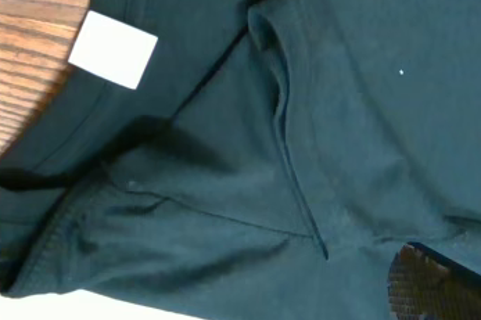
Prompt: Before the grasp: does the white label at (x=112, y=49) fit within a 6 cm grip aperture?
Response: yes

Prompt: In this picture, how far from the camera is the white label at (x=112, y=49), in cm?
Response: 21.7 cm

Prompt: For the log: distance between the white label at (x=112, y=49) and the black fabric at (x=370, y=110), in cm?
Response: 13.8 cm

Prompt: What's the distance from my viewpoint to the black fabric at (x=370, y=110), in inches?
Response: 9.4 in

